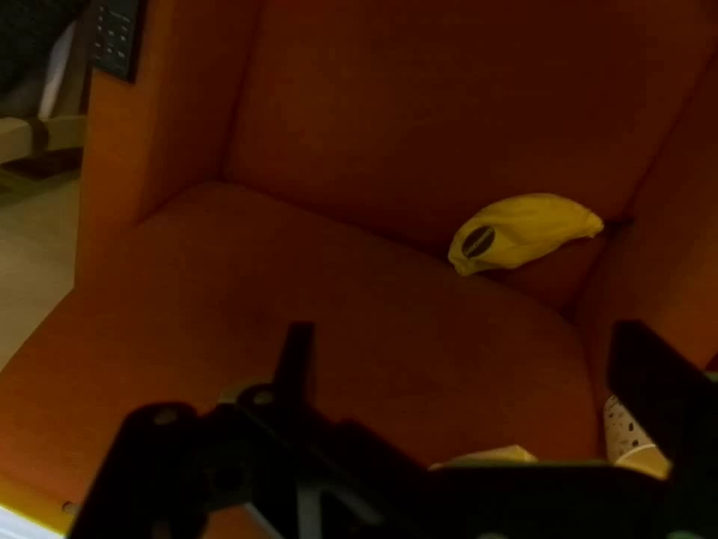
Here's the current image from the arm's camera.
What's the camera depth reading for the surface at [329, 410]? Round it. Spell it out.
twenty inches
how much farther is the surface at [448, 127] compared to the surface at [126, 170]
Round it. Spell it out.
five inches
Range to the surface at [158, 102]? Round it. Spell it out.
twenty-three inches
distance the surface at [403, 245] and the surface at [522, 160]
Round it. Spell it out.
eight inches
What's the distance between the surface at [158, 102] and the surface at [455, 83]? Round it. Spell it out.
fourteen inches
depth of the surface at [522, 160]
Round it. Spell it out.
twenty-eight inches
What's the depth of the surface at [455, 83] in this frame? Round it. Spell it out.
twenty-eight inches
